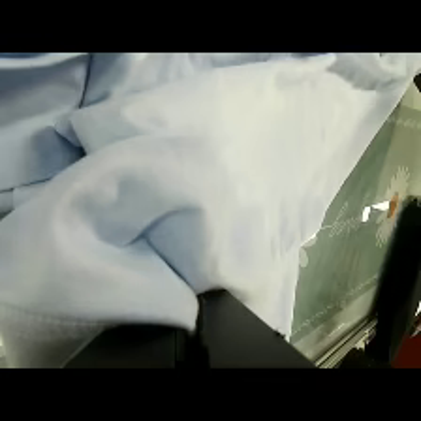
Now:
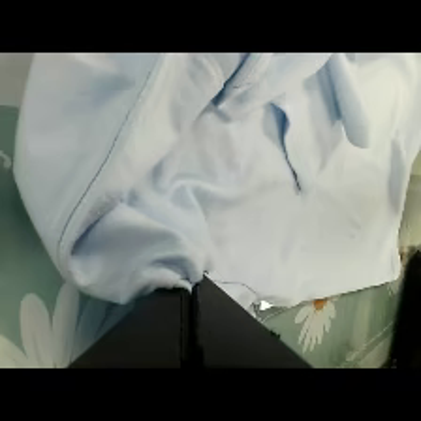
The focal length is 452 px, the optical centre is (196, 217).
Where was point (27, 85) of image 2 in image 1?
out of view
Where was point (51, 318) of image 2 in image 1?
out of view
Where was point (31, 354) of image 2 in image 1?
out of view
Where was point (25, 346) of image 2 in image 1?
out of view
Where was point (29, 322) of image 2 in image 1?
out of view
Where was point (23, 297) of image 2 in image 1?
out of view
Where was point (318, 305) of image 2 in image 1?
hidden
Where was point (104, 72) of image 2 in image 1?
out of view
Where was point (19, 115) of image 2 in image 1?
out of view
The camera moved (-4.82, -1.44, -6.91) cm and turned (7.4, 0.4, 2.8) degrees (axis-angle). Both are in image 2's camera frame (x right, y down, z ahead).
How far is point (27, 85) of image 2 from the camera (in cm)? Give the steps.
Match in image 1: out of view, so can't triangulate
Depth ≈ 17.3 cm
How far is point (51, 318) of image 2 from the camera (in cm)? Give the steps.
Match in image 1: out of view, so can't triangulate
Depth ≈ 20.6 cm
